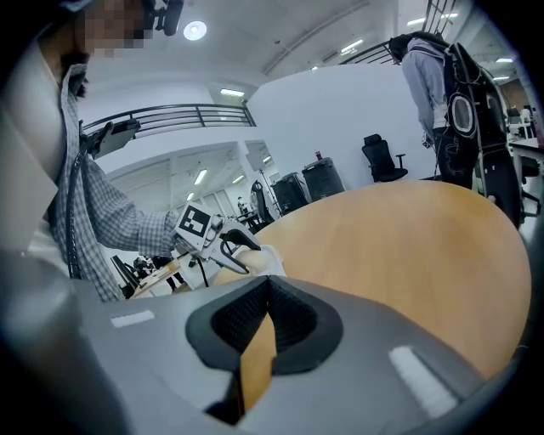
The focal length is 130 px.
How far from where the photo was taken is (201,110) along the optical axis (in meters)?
2.153

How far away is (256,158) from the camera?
7.632ft

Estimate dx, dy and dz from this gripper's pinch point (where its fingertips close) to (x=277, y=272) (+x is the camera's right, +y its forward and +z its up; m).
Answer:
(0.020, 0.190, -0.088)

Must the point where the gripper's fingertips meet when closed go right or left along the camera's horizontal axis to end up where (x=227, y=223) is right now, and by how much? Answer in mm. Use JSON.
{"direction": "left", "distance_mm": 101}

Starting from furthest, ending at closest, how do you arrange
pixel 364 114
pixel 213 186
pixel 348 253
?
pixel 213 186 → pixel 364 114 → pixel 348 253

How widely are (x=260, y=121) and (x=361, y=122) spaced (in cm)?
233.6

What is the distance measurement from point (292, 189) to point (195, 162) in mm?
2556

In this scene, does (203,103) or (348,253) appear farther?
(203,103)

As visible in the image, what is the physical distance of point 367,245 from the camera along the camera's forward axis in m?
0.260

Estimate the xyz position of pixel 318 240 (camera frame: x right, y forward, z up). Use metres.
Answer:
(0.148, 0.392, -0.082)

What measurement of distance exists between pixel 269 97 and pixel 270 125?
2.342 feet

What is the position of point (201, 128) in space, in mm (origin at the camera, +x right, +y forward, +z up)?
(-1367, 2052, 1675)

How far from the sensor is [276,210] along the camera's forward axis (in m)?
2.894

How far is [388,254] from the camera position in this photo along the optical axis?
20.5 cm

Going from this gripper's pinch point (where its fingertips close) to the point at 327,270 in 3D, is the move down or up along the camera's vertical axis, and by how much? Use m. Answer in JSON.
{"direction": "down", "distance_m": 0.070}

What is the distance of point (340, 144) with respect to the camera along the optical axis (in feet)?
6.817

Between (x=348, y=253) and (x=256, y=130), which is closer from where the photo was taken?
(x=348, y=253)

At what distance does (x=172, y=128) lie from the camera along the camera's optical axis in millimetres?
1807

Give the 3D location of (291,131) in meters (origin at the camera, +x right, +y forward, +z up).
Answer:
(0.423, 2.539, 1.842)

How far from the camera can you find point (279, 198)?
2689 millimetres

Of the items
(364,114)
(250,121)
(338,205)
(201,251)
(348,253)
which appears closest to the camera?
(201,251)

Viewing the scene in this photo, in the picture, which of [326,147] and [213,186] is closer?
[326,147]

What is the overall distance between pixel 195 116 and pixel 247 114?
1.473 metres

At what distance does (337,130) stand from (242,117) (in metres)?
2.447

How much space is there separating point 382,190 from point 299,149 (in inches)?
98.09

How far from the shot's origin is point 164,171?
2.381 meters

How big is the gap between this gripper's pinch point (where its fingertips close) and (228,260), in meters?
0.188
